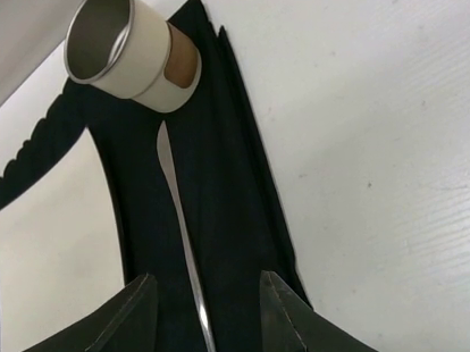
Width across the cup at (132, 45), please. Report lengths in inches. About 2.7 inches.
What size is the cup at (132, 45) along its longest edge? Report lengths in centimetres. About 10.5 centimetres.
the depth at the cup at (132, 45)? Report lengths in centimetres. About 30.0 centimetres.
